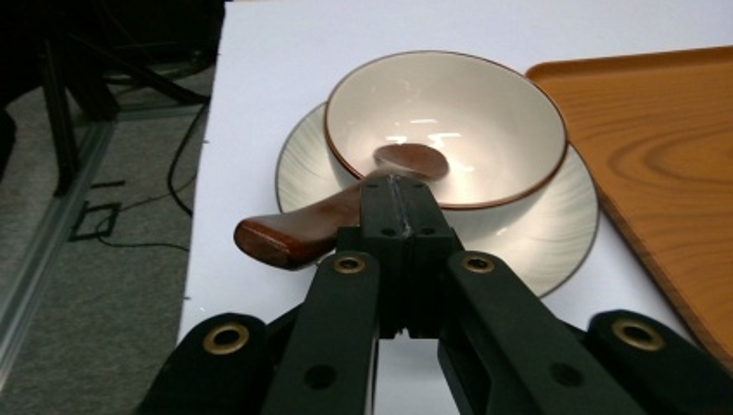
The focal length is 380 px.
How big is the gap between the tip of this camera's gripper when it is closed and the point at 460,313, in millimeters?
45

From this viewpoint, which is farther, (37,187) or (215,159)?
(37,187)

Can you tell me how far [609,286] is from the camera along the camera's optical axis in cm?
20.2

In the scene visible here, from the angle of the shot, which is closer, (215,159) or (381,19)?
(215,159)

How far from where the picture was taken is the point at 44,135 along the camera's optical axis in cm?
127.5

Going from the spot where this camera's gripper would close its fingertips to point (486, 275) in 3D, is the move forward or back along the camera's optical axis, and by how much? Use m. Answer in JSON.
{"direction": "back", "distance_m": 0.039}

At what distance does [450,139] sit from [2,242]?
1.296 meters

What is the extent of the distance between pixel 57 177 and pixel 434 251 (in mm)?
1427

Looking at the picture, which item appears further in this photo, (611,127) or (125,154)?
(125,154)

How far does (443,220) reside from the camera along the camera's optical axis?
0.294ft

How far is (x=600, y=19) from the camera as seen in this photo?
40.0cm

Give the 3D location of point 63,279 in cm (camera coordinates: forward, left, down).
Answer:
(94.4, 77.0, 18.1)

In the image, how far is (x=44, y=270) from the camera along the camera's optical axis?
954 millimetres

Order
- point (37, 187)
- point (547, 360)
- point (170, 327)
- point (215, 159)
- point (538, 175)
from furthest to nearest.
point (37, 187)
point (170, 327)
point (215, 159)
point (538, 175)
point (547, 360)

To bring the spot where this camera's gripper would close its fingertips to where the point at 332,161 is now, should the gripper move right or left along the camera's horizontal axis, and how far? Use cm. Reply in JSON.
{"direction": "left", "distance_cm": 2.5}

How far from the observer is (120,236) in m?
1.030

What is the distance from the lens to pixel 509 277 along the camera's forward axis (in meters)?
0.072

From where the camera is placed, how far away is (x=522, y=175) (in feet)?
0.636

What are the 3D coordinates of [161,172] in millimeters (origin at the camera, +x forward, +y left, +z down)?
(1185, 650, -113)

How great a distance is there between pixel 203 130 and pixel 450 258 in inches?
54.74

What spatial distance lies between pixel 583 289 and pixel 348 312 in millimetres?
185

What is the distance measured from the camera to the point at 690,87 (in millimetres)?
318

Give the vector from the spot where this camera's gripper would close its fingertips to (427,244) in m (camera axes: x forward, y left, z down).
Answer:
(-0.029, -0.004, 0.006)

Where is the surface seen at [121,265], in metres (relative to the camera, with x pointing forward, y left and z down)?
(0.970, 0.637, 0.150)

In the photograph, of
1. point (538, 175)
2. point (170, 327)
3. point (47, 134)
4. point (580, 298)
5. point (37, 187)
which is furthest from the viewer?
point (47, 134)

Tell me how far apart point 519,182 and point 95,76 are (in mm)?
1524

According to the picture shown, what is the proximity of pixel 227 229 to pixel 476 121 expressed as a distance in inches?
6.40
